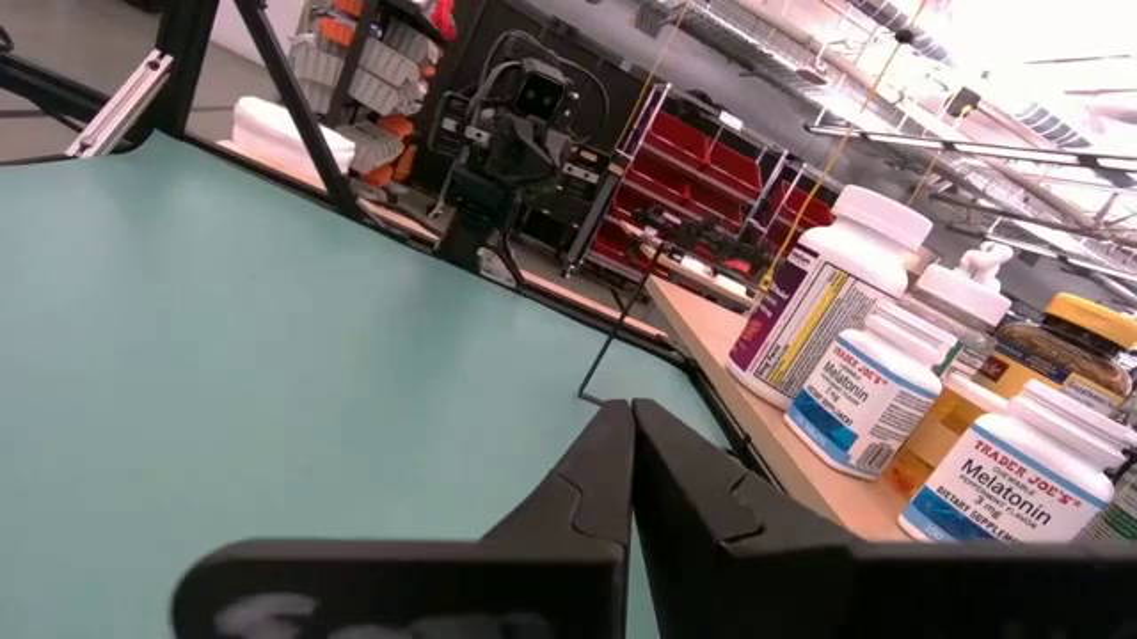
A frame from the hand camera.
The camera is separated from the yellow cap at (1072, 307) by 33.7 cm.
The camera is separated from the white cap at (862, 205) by 31.3 cm.
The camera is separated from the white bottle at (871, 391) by 27.2 cm.
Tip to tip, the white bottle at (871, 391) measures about 8.0 cm.
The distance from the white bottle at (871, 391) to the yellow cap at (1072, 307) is 17.3 cm.
